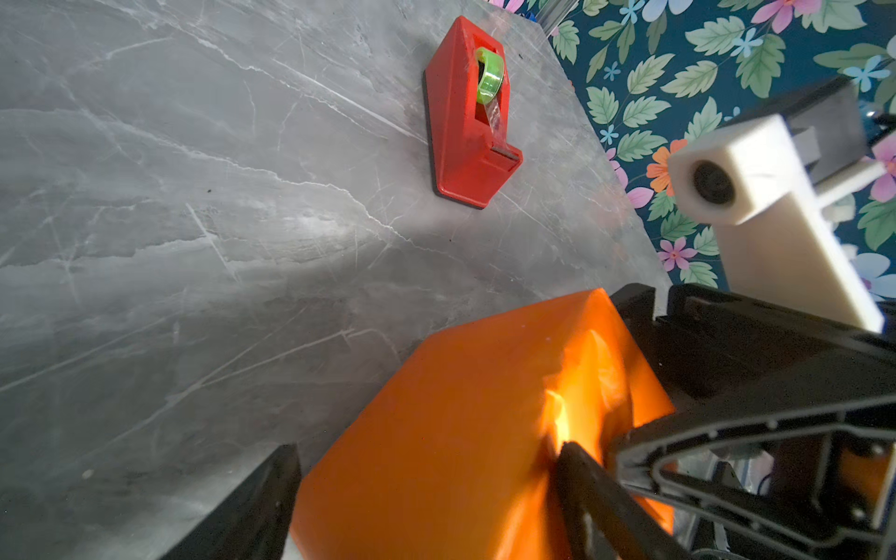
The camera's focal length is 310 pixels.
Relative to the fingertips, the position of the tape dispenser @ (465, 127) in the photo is higher.
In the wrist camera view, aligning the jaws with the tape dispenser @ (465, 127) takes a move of 3.5 cm to the right and 8.0 cm up.
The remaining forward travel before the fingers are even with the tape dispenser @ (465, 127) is 24.1 cm.
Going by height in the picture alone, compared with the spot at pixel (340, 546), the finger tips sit higher.
